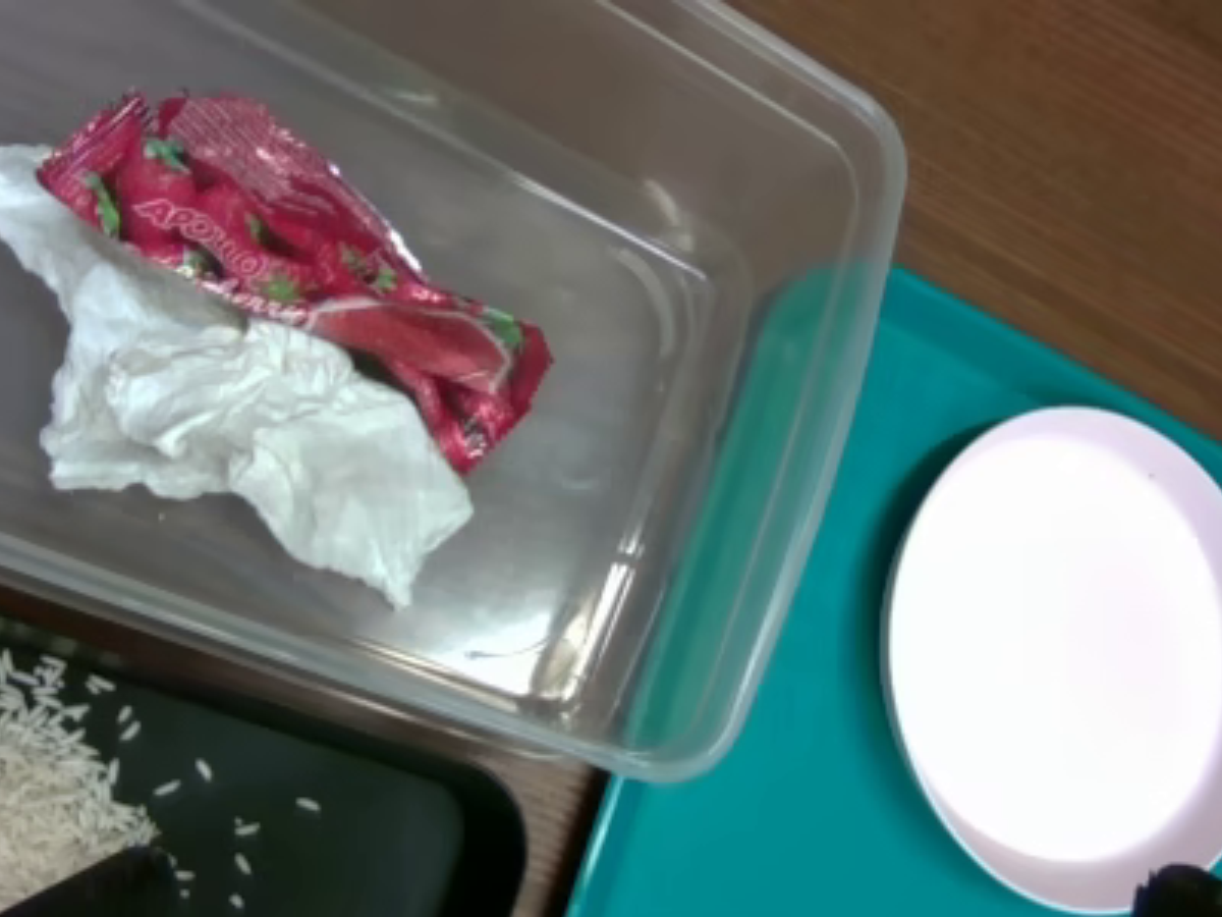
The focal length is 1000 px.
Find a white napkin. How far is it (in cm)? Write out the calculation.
Position in the image: (215, 401)
Edges: (99, 488), (222, 306)
Apparent span = √((222 - 99)² + (488 - 306)²) = 220 px
Real span ≈ 5.7 cm
Depth = focal length · real span / apparent span = 1000 · 5.7 / 220 = 25.9 cm
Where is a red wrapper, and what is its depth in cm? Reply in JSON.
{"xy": [181, 172], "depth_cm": 25.1}
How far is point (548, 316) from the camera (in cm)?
32.8
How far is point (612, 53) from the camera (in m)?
0.268
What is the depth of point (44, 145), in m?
0.283
